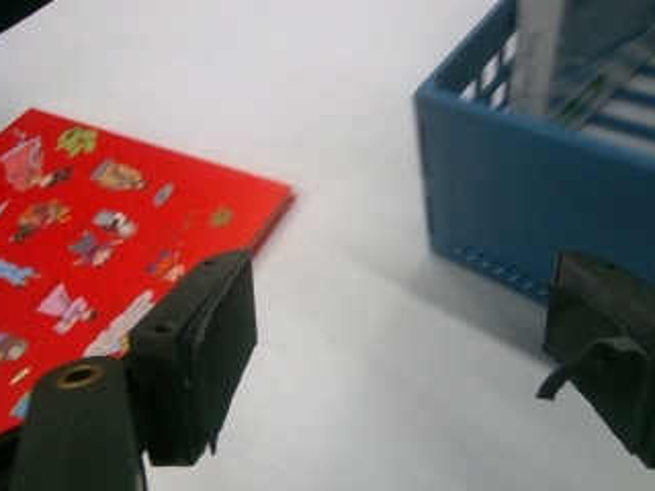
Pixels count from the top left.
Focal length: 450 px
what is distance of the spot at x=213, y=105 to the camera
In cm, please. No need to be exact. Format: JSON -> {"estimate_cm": 31}
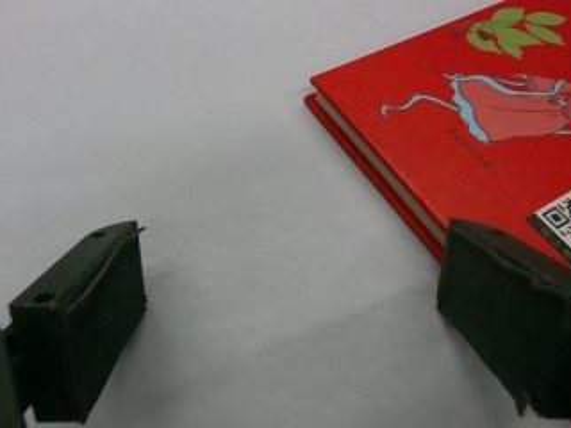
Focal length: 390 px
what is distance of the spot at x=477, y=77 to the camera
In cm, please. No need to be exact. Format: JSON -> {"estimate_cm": 13}
